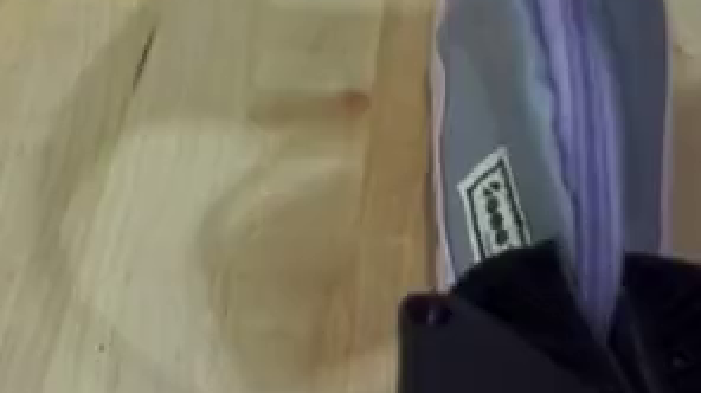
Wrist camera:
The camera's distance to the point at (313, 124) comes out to 32 cm.
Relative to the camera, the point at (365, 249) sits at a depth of 29 cm.
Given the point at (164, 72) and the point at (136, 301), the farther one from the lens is the point at (164, 72).
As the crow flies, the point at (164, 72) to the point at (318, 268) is 10 cm.
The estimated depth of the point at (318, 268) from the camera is 29 cm.
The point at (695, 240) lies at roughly 29 cm from the camera.
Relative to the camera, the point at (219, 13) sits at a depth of 35 cm.
